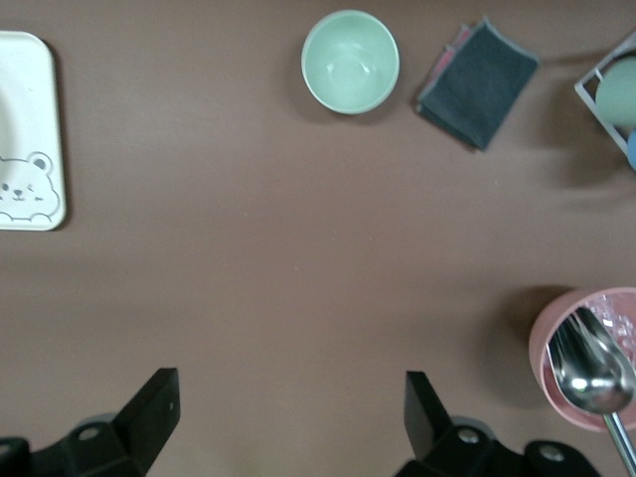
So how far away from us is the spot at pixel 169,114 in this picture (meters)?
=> 0.534 meters
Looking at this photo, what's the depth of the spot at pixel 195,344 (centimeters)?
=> 58.9 centimeters
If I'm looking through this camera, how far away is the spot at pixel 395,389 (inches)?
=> 23.6 inches
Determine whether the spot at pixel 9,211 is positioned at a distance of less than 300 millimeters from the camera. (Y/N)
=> N
